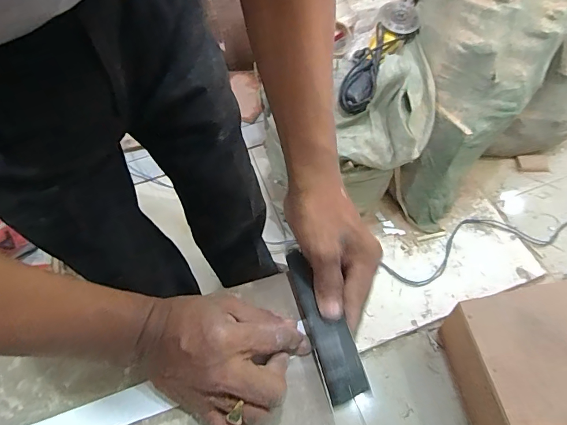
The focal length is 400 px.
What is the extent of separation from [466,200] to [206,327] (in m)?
1.044

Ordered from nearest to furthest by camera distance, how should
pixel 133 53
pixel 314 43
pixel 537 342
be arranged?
1. pixel 314 43
2. pixel 133 53
3. pixel 537 342

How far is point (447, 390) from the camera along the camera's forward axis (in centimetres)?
91.0

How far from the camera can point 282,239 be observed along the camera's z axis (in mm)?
1158

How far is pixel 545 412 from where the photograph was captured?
0.677 m

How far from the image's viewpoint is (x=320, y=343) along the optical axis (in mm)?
332

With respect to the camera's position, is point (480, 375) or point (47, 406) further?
point (480, 375)

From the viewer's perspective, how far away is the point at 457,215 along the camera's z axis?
1127mm

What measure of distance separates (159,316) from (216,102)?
1.005ft

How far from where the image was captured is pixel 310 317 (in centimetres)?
34.4

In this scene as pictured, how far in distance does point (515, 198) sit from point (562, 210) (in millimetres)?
120

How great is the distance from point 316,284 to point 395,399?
701mm

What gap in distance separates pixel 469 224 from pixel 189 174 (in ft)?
2.704

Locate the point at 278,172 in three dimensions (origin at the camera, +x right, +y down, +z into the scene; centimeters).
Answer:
(-1.4, -10.6, 105.0)

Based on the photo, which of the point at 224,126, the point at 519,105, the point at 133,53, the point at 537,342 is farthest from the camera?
the point at 519,105

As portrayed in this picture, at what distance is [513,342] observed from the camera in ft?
2.431

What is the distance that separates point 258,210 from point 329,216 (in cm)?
42.8

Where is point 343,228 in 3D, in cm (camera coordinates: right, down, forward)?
(5.1, 1.3, 33.5)

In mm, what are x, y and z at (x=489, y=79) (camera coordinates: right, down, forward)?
(440, -284, 851)

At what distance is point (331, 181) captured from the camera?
33.9 centimetres

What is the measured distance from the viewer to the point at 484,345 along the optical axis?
2.448 feet

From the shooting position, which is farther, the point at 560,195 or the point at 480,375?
the point at 560,195

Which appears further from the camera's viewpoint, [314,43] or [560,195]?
[560,195]
